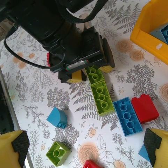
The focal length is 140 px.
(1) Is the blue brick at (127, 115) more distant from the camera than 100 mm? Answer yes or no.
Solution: yes
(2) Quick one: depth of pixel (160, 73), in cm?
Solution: The camera is 27.1 cm from pixel (160, 73).
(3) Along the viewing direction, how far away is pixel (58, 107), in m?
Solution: The depth is 0.316 m.
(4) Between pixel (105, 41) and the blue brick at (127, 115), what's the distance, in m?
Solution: Around 0.142 m, point to point.
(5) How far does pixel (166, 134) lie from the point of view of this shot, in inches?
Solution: That's 3.1 in.
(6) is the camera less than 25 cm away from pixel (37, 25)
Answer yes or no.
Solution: yes
